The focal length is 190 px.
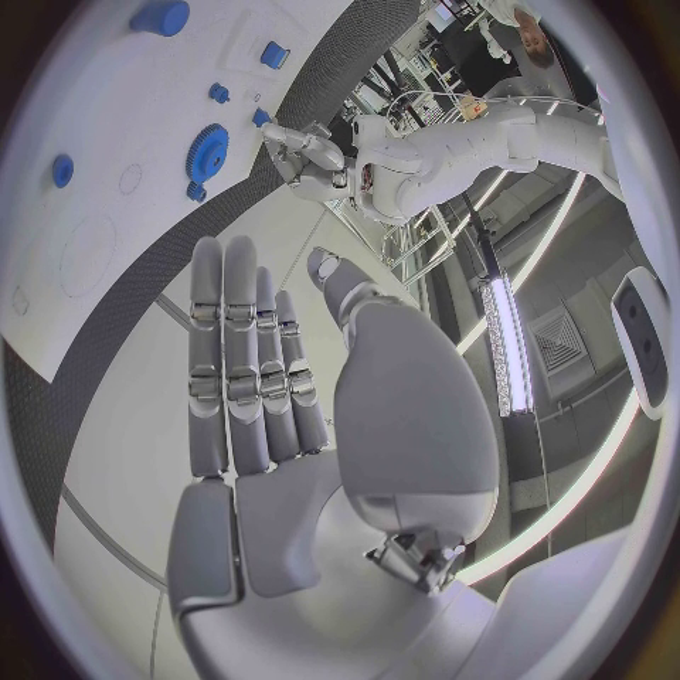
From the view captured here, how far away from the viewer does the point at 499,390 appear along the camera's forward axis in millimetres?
465

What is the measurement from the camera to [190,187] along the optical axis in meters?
0.150

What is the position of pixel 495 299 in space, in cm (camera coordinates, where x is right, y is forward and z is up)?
(56.7, 52.9, 11.4)

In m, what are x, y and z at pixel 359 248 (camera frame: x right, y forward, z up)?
(0.161, 1.170, 0.468)

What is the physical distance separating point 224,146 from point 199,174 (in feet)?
0.124

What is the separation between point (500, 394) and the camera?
458 mm

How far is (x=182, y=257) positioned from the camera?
24.6 centimetres

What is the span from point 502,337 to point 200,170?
79.9 cm

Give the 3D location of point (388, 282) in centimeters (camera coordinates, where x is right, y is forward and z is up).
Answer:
(36.1, 121.0, 30.1)

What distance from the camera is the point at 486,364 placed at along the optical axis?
1.852m

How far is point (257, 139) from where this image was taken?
22.2cm

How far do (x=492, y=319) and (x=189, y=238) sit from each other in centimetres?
83.1

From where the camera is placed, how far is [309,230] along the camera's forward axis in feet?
3.888

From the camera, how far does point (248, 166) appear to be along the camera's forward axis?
0.839ft

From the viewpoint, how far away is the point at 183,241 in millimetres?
226

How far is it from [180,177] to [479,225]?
871 millimetres
